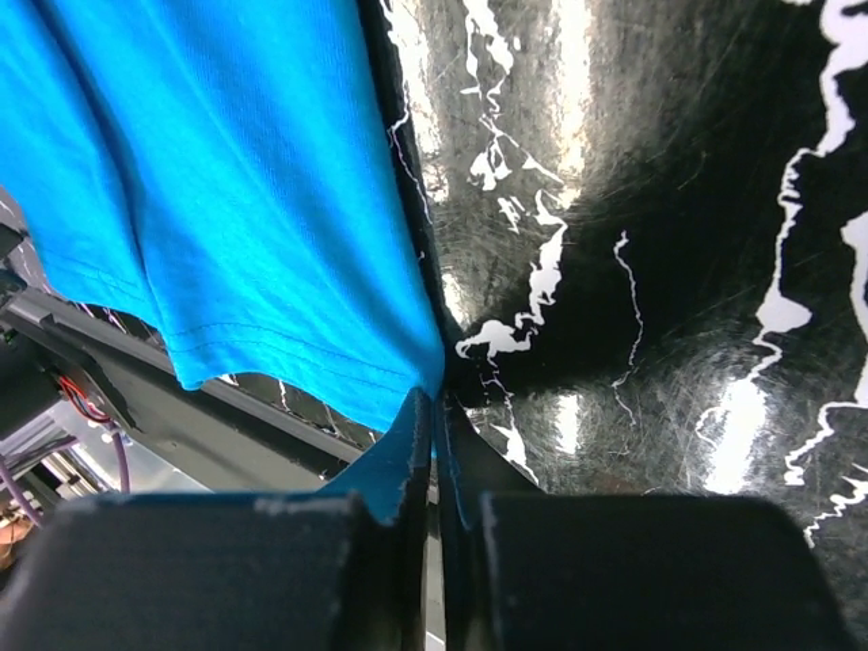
Operator: Find: distance between gripper tips and the blue cloth at [197, 166]. Give it in cm.
Robot: 8.8
